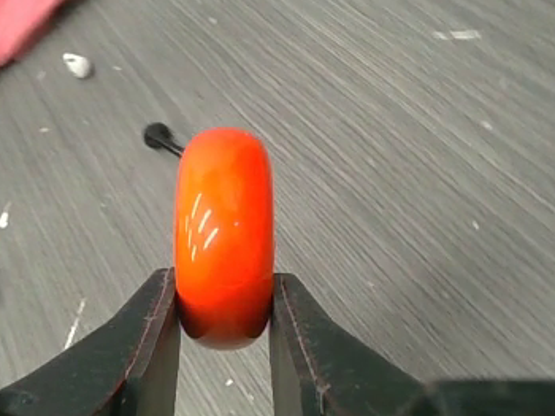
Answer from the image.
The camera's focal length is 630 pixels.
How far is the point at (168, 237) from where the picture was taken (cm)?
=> Somewhere near 33.4 centimeters.
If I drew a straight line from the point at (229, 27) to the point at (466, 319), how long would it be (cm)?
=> ~23.8 centimeters
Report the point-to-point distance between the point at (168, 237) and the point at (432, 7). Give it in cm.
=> approx 19.3 centimeters
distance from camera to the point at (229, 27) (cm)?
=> 39.9 centimeters.
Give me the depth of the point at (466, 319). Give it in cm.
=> Somewhere near 26.3 centimeters.
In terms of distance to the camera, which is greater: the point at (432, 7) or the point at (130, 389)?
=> That's the point at (432, 7).
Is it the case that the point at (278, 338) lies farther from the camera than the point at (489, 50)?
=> no
